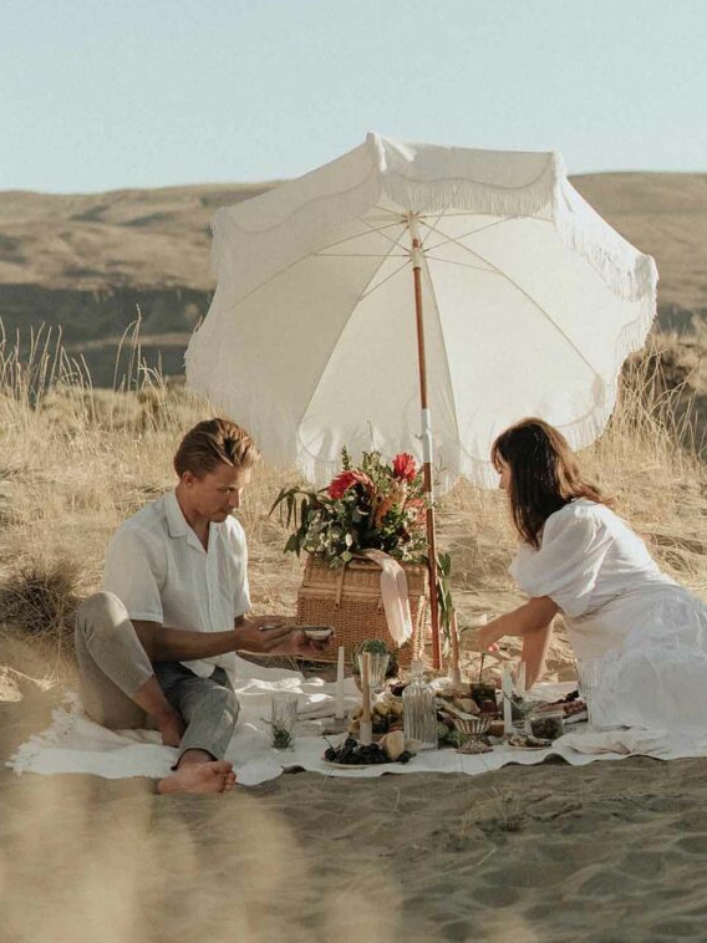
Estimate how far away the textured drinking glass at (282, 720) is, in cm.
527.7
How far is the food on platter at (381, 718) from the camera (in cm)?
518.8
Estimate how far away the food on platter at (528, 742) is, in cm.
509.8
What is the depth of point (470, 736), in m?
5.156
